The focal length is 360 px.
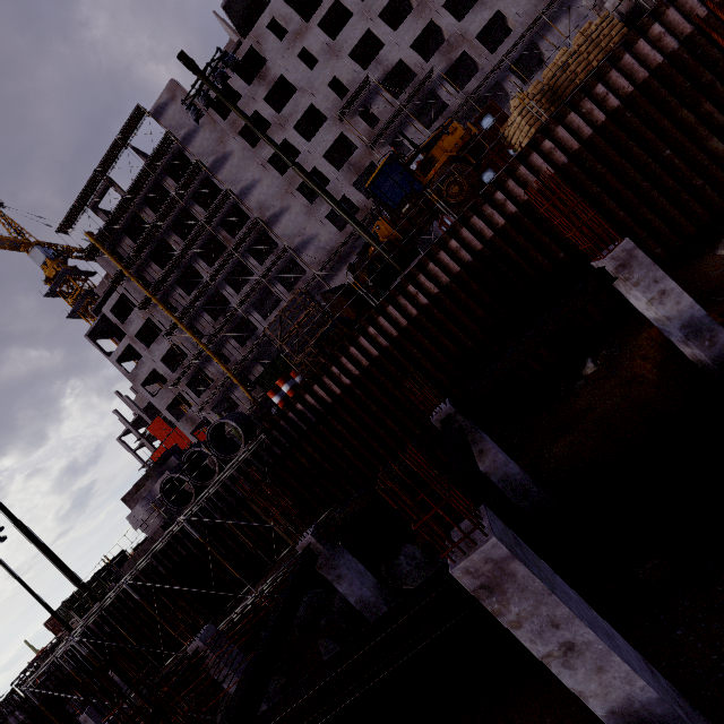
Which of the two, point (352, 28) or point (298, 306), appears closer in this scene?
point (298, 306)

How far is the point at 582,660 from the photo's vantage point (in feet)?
11.8

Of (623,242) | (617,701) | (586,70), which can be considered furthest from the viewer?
(586,70)

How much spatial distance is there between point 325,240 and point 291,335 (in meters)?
24.6

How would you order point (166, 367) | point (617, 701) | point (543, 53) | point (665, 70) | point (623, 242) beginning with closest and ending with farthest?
point (617, 701)
point (623, 242)
point (665, 70)
point (543, 53)
point (166, 367)

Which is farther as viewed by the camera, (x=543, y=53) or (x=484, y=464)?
(x=543, y=53)

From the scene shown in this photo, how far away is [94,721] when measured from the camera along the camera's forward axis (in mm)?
18531

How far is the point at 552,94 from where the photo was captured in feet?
39.4

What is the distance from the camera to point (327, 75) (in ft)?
112

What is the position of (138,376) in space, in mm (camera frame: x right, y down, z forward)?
(-25671, 1625, 41594)

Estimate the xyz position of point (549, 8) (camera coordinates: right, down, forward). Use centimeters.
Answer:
(1570, -2965, 3036)

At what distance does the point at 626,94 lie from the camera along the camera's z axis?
10.8 m

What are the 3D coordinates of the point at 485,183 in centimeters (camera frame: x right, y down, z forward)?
(892, -1283, 2606)

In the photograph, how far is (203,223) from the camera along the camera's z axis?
3656 centimetres

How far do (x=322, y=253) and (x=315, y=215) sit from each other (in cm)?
380

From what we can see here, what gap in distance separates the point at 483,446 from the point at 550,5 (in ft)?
132

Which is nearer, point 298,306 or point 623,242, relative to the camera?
point 623,242

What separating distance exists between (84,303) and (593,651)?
221ft

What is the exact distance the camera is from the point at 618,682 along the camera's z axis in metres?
3.57

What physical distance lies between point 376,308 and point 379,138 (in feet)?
92.1

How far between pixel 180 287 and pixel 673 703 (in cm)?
4389

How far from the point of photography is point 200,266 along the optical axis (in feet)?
126

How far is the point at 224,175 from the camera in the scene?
36781 millimetres
